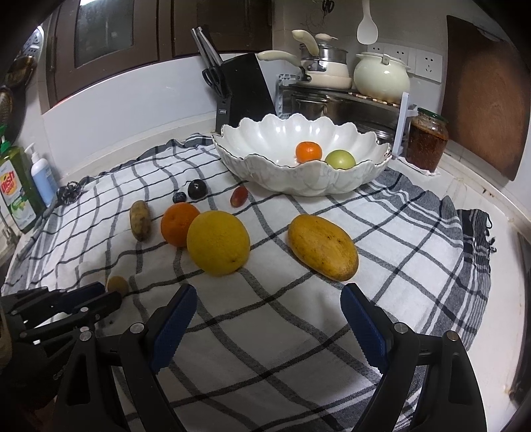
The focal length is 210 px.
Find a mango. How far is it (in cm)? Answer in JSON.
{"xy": [323, 251], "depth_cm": 16.8}
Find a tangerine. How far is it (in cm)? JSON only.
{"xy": [309, 151], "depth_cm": 32.0}
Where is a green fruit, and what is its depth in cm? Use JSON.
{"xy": [340, 160], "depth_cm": 26.8}
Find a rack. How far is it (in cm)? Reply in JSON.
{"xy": [404, 124], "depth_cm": 34.3}
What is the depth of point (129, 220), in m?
0.250
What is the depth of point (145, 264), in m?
0.193
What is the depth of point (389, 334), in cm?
6.3
